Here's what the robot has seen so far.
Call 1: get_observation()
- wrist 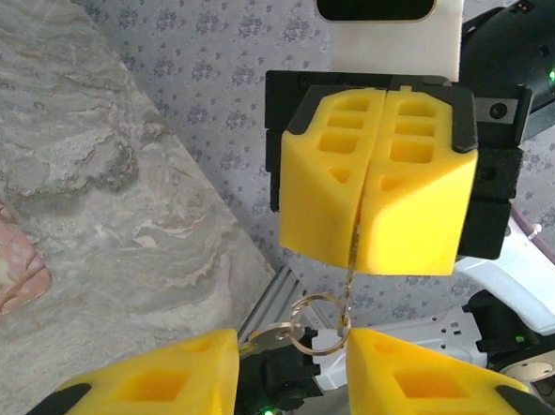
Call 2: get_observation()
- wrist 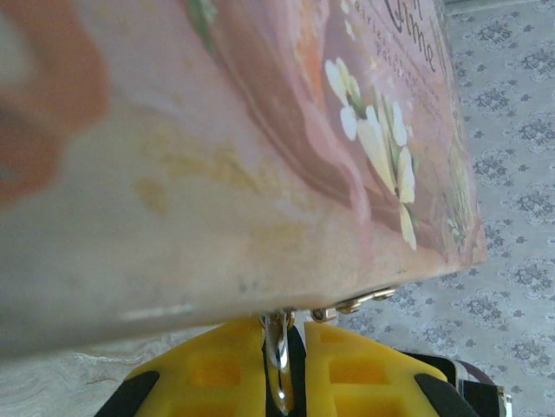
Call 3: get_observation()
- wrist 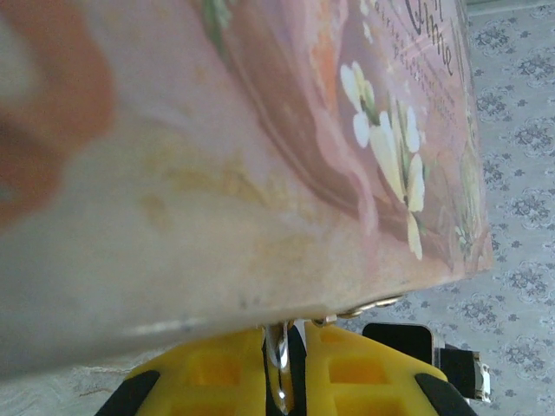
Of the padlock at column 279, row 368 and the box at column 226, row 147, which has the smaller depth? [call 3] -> the box
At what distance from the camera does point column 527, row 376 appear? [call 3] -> 0.519 metres
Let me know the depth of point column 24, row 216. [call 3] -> 0.034 metres
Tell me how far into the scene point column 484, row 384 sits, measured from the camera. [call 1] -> 0.062 metres
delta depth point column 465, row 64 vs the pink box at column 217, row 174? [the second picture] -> 0.547 metres
